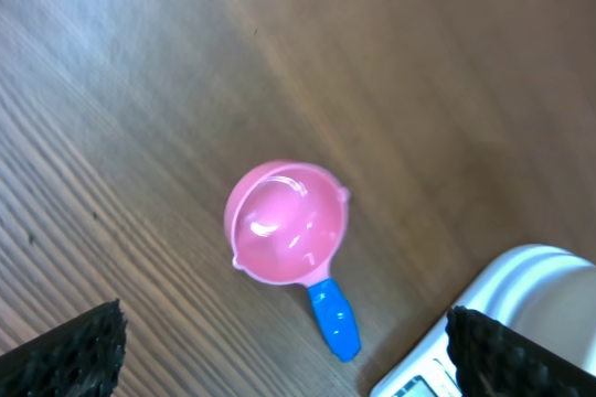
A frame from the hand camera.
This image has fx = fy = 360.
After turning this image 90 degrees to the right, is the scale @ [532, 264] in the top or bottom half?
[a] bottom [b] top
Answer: [a] bottom
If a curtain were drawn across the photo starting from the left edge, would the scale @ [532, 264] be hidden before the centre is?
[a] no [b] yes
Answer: [a] no
